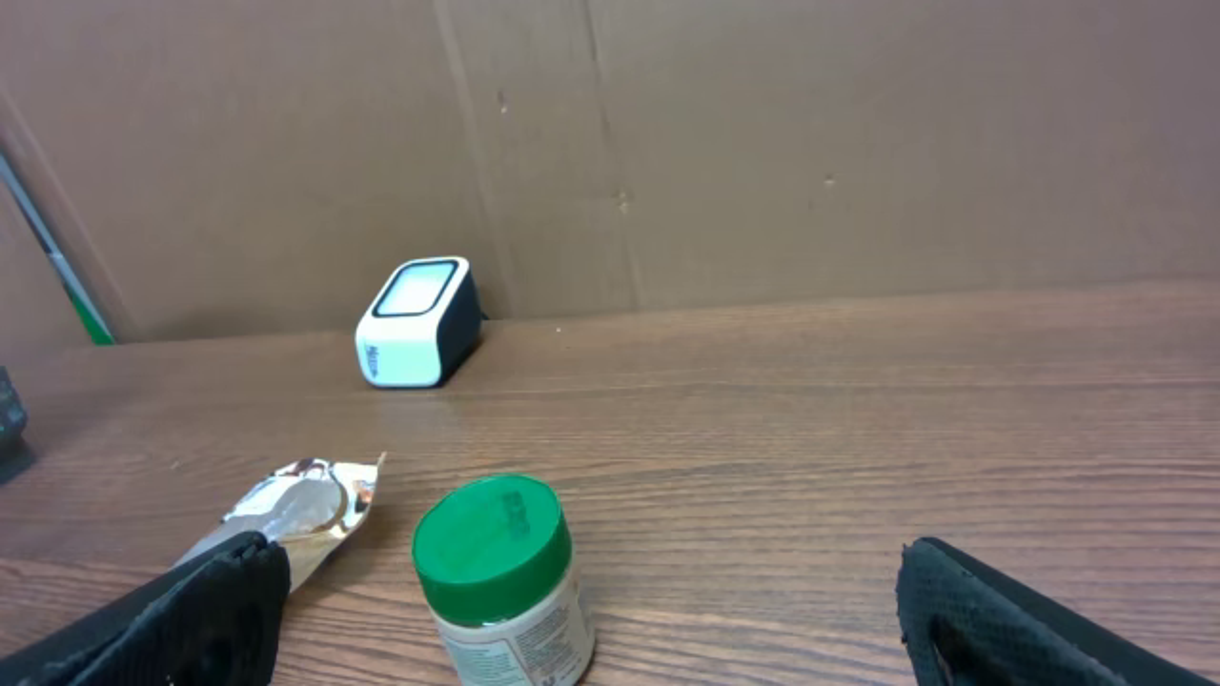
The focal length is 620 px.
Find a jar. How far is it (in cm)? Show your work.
Location: (498, 572)
Edge pixels: (428, 606), (576, 569)
Span in the image = sqrt((576 - 428)**2 + (606 - 569)**2) = 153 px
Actual span ~ 6.2 cm
Depth = focal length * actual span / span in the image = 620 * 6.2 / 153 = 25.1 cm
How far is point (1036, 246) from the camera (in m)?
0.539
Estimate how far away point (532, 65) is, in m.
0.576
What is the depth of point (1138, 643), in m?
0.254
